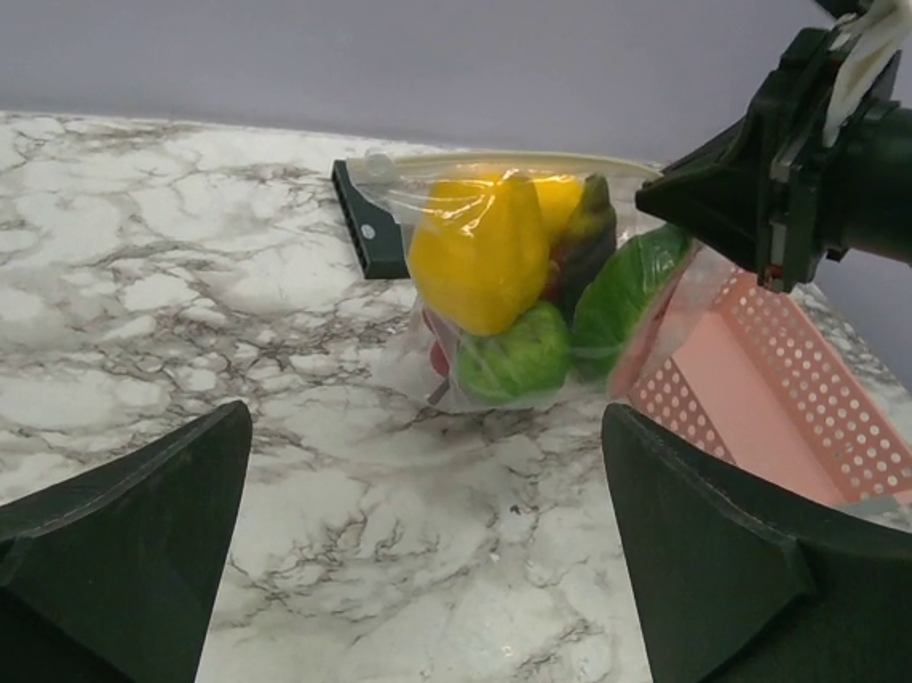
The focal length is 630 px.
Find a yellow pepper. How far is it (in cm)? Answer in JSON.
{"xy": [478, 246], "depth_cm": 32.0}
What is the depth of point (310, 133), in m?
0.745
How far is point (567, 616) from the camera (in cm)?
45.2
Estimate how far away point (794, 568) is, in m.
0.066
